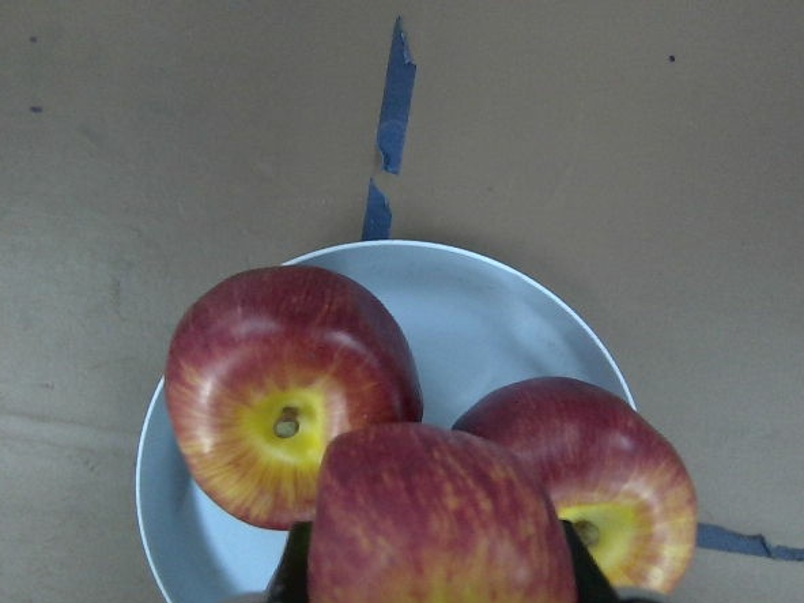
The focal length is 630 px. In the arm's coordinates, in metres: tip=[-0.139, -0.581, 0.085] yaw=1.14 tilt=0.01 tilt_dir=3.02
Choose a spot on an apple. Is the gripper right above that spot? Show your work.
Apple: pixel (289, 360)
Going straight down, the gripper lands at: (416, 461)
Gap right in the picture ≈ -0.036 m
Gap up in the picture ≈ 0.050 m
Picture right, in the arm's axes = (cos(yaw), sin(yaw)) = (cos(1.14), sin(1.14)) = (0.418, 0.909)
Picture up, in the arm's axes = (-sin(yaw), cos(yaw)) = (-0.909, 0.418)
Move = gap right × picture right + gap up × picture up = -0.036 × (0.418, 0.909) + 0.050 × (-0.909, 0.418) = (-0.060, -0.012) m
Goal = tip + move = (-0.139, -0.581) + (-0.060, -0.012) = (-0.199, -0.593) m
Length of the move = √((-0.060)² + (-0.012)²) = 0.061 m
Lined up (within 0.02 m)? 0.061 ≥ 0.02, so no
